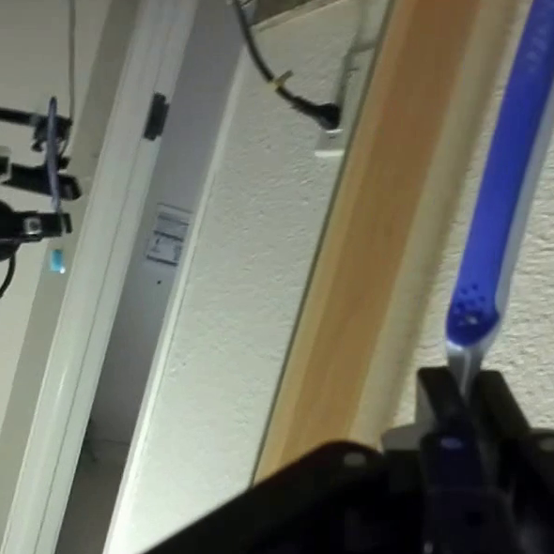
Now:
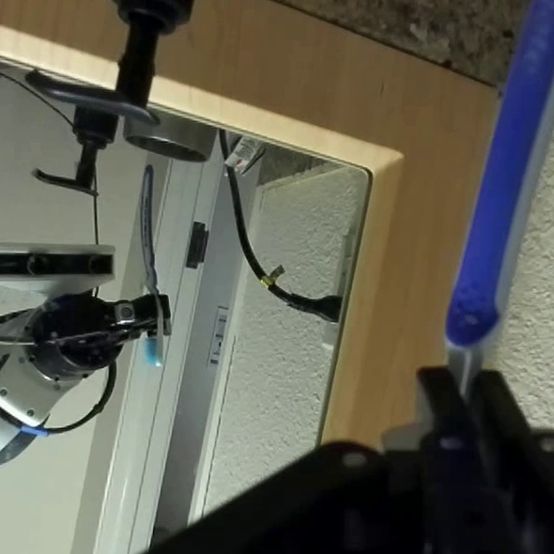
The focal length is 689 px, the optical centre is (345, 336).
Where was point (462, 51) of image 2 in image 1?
out of view
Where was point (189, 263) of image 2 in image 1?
[147, 134]
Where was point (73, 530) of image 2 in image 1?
[7, 401]
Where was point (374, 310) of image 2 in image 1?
[402, 50]
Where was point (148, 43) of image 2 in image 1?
out of view
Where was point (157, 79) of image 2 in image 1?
out of view
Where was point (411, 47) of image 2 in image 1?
out of view
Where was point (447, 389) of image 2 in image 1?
on the gripper
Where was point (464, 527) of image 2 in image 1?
on the gripper
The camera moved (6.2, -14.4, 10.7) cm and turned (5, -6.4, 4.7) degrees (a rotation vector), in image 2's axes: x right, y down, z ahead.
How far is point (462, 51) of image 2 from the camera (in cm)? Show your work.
Same point in image 1: out of view, so can't triangulate
Depth by eye ~ 39.4 cm
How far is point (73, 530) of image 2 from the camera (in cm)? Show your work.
Same point in image 1: (7, 401)
Lens distortion: small
With the camera's turn undone = (7, 401) rotated by (-5, 6.4, -4.7) degrees = (103, 482)
Disparity in y = 482 - 530 = -48 px
Pixels from centre = 482 - 336 = 146 px
Depth = (focal length * move down - pixels from centre * move ahead) / disparity = (689 * (-14.4) - 146 * 10.7) / (-48) = (-9921.6 - 1562.2) / (-48) = -11483.8 / (-48) = 239.2 cm
